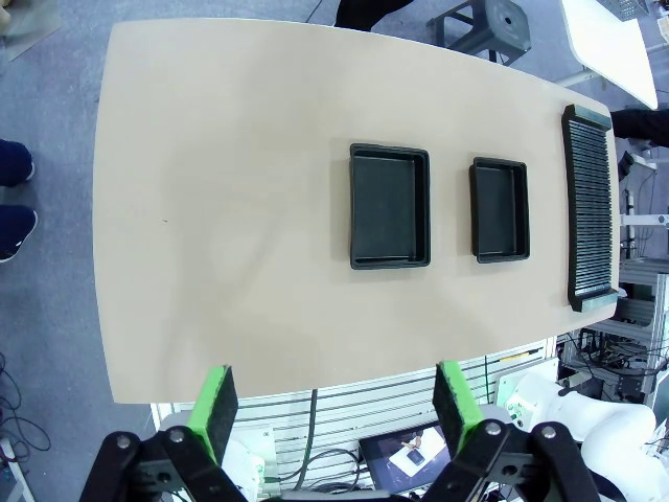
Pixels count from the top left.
> Tell me whether the spot at pixel (x=90, y=142) is closer to the camera than the spot at pixel (x=587, y=129).
Options: No | Yes
No
> how far is it the long black ribbed rack at (x=591, y=210) to the spot at pixel (x=206, y=209)
Options: 0.200 m | 0.832 m | 0.517 m | 0.322 m
0.832 m
> Estimate the real-world distance between the spot at pixel (x=573, y=246) and the spot at pixel (x=419, y=25).
Options: 2.414 m | 7.236 m | 4.180 m | 1.395 m
1.395 m
> The spot at pixel (x=419, y=25) is less than 0.8 m from camera, true?
Options: No | Yes
No
> So how far away from us is the spot at pixel (x=206, y=209) in this picture?
Options: 0.514 m | 0.973 m
0.514 m
